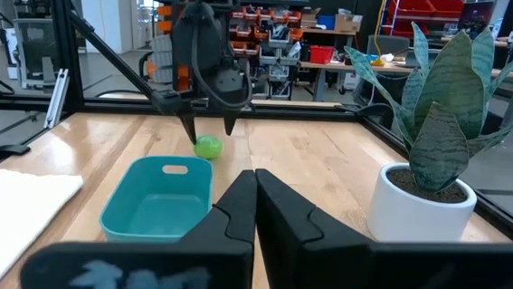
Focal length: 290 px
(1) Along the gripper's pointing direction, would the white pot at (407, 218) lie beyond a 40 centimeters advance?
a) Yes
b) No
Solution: b) No
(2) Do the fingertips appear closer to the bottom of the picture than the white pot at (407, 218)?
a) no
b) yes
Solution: a) no
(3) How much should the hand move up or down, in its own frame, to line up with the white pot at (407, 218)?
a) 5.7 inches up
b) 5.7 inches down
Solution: b) 5.7 inches down
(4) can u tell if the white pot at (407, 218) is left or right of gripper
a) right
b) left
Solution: a) right
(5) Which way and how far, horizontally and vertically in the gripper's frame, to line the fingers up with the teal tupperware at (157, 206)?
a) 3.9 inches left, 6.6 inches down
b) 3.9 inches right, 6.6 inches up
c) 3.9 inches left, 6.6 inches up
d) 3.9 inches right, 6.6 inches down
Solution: a) 3.9 inches left, 6.6 inches down
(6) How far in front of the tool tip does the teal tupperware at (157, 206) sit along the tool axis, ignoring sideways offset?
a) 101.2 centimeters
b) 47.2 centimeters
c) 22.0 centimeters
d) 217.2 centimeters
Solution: c) 22.0 centimeters
